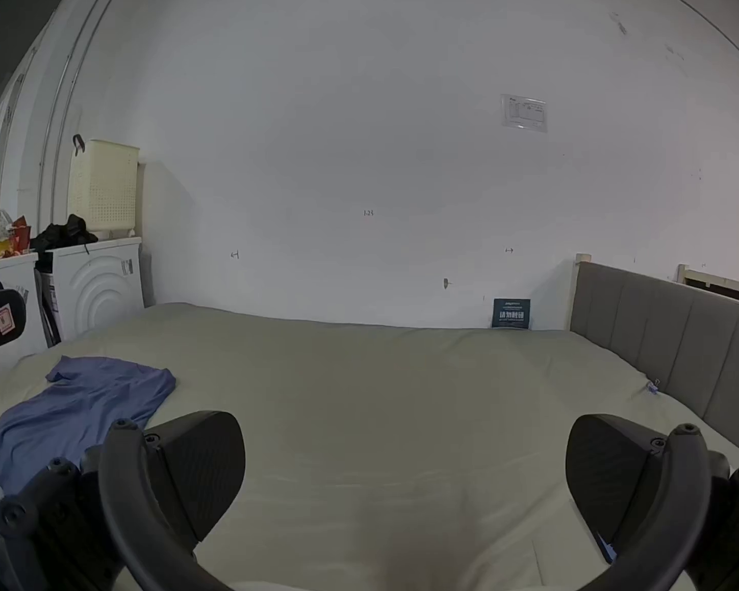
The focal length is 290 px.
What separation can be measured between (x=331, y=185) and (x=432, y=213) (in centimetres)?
44.6

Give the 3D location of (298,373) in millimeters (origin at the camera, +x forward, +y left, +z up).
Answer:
(784, 202, -216)

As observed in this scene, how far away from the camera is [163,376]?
0.615m

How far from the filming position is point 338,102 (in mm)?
1074

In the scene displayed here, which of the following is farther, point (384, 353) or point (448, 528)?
point (384, 353)

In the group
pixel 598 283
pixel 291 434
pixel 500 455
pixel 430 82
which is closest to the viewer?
pixel 500 455

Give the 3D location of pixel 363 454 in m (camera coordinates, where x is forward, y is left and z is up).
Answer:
(0.483, 0.018, -0.291)

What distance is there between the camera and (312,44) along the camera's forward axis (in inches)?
39.88

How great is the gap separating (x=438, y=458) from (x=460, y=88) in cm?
133.0

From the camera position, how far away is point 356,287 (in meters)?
1.250

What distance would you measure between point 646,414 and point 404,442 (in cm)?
57.2

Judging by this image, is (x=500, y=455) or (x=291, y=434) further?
(x=291, y=434)

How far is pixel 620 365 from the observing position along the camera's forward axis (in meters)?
0.637

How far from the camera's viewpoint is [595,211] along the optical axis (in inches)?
40.53

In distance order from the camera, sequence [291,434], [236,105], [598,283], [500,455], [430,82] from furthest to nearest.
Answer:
[236,105], [430,82], [598,283], [291,434], [500,455]

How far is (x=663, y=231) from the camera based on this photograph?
38.50 inches

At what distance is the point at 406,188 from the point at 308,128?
0.516 meters

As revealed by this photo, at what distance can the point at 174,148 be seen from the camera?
120.9cm

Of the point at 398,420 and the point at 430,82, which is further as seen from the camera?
the point at 430,82

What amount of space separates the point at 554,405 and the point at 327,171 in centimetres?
116.5

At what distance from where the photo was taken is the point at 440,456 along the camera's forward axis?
0.470 m

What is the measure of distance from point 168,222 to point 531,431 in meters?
1.758

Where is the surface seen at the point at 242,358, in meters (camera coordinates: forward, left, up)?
(0.839, 0.395, -0.197)
